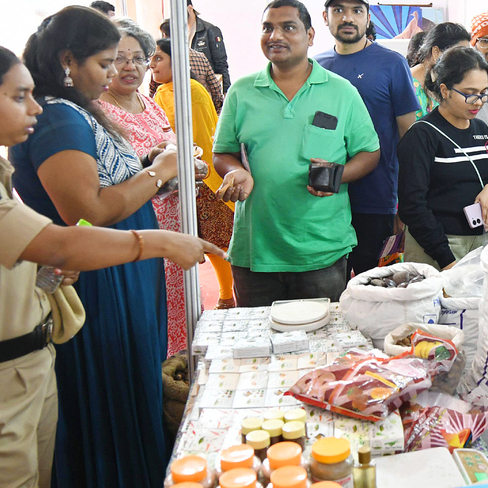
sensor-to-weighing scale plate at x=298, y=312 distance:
2.39 m
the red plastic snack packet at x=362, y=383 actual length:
0.31 m
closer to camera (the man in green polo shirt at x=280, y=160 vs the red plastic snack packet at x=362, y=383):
the red plastic snack packet
